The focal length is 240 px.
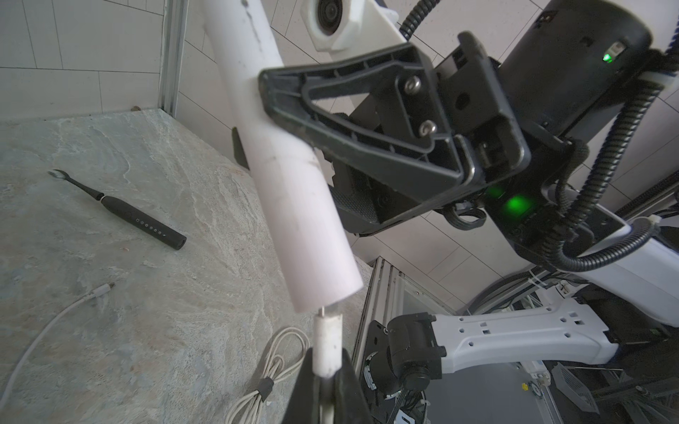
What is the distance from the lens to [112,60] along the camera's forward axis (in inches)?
19.02

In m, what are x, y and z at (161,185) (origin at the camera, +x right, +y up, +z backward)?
(-0.326, 0.068, -0.459)

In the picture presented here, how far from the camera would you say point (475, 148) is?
110 millimetres

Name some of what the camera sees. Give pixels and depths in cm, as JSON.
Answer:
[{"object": "toothbrush handle", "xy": [144, 223], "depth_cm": 37.4}]

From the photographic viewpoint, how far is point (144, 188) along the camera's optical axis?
43.8 centimetres

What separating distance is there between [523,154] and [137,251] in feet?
1.51

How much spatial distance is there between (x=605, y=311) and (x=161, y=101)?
0.93 meters

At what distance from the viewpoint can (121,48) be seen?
1.596ft

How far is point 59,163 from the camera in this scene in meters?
0.39

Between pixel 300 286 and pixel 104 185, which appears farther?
pixel 104 185

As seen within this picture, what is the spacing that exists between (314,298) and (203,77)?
2.286 feet

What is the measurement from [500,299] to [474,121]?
626 mm

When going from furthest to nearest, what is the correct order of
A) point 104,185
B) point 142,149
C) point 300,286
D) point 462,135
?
point 142,149 > point 104,185 > point 462,135 > point 300,286

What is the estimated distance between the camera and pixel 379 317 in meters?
0.51

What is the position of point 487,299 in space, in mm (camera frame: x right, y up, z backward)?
(400, -183, -602)

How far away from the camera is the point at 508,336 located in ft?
1.02

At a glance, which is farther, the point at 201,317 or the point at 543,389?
the point at 543,389

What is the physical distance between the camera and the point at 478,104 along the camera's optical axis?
4.18 inches
